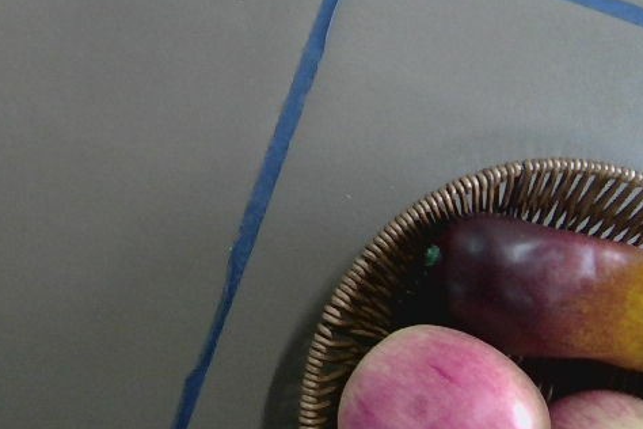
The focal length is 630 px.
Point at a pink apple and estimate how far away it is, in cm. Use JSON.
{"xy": [442, 417], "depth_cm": 23.1}
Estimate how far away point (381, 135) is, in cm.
32.7
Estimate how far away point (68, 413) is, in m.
0.309
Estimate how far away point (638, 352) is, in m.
0.262
